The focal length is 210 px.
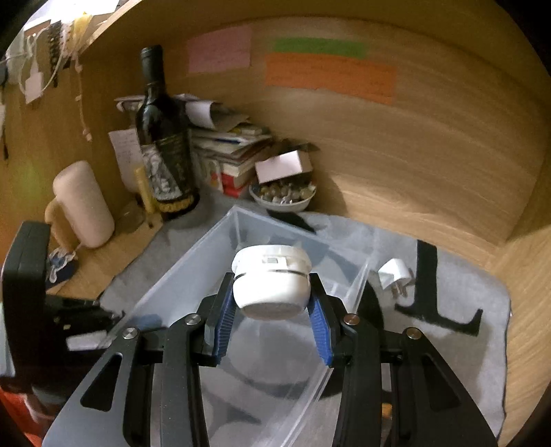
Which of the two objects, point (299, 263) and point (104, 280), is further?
point (104, 280)

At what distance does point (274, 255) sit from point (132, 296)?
0.238 metres

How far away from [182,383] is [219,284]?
22.6cm

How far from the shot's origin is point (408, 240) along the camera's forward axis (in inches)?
11.78

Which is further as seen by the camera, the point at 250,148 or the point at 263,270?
the point at 250,148

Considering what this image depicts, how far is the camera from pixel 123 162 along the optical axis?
0.338 metres

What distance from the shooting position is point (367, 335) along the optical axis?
62 millimetres

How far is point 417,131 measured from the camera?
0.775 ft

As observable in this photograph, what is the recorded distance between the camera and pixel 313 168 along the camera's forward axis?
36.3 centimetres

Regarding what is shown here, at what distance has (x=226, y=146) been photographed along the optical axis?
0.281 metres

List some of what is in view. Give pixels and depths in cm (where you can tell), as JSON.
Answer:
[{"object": "cream cylinder", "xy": [83, 203]}, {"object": "white plug adapter", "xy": [394, 277], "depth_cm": 22.4}, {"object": "white round jar", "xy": [270, 285], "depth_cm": 9.1}, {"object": "mat", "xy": [427, 289], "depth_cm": 23.4}, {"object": "bin", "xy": [193, 272], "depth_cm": 20.6}]

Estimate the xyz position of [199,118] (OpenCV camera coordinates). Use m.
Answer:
(-0.100, -0.154, 0.258)

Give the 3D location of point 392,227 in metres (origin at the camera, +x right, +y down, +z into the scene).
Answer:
(0.228, -0.001, 0.350)

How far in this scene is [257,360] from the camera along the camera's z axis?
18.3 cm

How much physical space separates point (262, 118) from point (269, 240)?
0.235 meters

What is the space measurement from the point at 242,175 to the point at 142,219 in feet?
0.722

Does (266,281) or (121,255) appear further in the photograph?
(121,255)

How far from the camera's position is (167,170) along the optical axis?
25.4 cm
